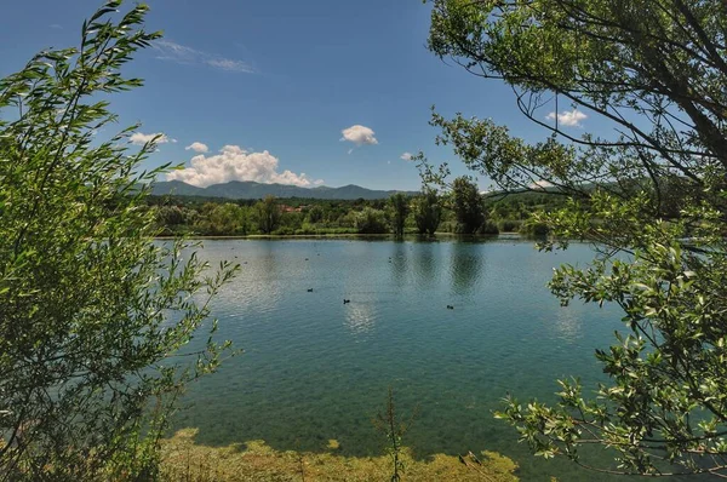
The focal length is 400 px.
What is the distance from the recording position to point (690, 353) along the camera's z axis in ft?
11.7

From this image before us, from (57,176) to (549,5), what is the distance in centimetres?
756

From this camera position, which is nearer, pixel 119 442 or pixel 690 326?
pixel 690 326

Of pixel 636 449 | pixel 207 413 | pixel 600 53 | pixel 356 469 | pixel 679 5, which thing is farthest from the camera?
pixel 207 413

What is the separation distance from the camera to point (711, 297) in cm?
346

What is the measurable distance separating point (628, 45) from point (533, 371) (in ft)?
52.2

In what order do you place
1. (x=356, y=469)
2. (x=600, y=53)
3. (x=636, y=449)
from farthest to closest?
(x=356, y=469) > (x=600, y=53) > (x=636, y=449)

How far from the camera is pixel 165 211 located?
27.1 ft

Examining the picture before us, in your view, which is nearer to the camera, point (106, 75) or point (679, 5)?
point (106, 75)

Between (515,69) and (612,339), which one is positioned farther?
(612,339)

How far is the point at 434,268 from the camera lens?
52.9 metres

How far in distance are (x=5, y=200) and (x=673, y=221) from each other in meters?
8.09

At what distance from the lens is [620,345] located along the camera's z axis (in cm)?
394

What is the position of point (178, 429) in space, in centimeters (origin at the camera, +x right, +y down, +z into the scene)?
(-626, 638, 1359)

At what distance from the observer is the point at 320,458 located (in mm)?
11820

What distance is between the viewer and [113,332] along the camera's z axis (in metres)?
5.57

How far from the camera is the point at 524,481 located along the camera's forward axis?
10695mm

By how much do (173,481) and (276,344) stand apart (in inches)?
532

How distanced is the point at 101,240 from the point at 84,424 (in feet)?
9.85

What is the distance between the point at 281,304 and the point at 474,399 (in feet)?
68.2

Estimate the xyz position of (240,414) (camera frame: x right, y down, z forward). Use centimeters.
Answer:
(-450, 636, 1469)

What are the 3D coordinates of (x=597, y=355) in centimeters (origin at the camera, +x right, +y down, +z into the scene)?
(222, 108, 380)

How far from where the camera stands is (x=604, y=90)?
666cm
